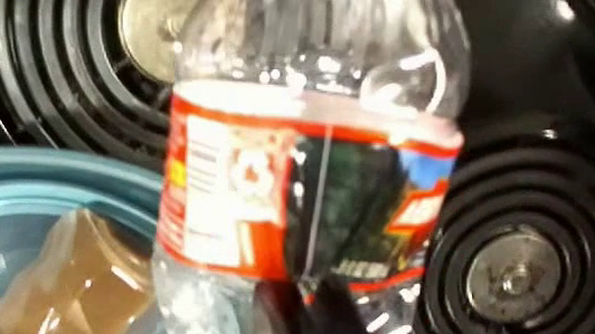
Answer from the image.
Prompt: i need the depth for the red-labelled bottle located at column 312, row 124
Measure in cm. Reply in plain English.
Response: From the lens, the red-labelled bottle located at column 312, row 124 is about 17.9 cm away.

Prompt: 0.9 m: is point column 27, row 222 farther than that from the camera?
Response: No.

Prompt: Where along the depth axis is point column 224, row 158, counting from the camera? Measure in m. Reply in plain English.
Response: The range from the camera to point column 224, row 158 is 0.177 m.

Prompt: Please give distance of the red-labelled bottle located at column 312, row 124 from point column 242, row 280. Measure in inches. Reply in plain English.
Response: The real-world distance between the red-labelled bottle located at column 312, row 124 and point column 242, row 280 is approximately 1.4 in.

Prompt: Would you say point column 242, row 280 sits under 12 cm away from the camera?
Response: No.

